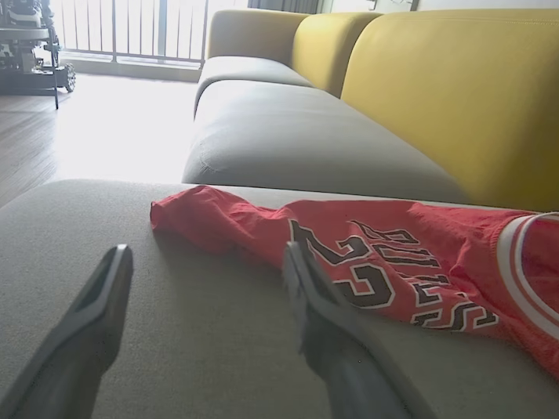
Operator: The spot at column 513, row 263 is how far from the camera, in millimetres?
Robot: 352 mm
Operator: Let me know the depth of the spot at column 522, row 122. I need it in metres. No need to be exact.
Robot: 0.78 m
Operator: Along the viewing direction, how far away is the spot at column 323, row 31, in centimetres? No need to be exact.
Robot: 201 cm
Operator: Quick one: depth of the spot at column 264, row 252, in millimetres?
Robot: 342 mm
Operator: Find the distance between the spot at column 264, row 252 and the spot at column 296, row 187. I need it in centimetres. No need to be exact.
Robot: 43 cm
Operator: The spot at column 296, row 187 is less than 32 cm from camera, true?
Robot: No
